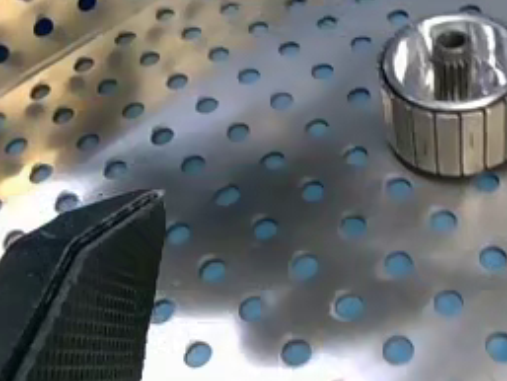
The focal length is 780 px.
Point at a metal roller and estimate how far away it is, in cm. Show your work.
Location: (454, 68)
Edge pixels: (454, 14), (454, 176)
Span in the image = 176 - 14 = 162 px
Real span ≈ 3.9 cm
Depth = focal length × real span / span in the image = 780 × 3.9 / 162 = 18.8 cm
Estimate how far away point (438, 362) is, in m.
0.158
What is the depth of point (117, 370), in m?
0.083
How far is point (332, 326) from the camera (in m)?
0.167
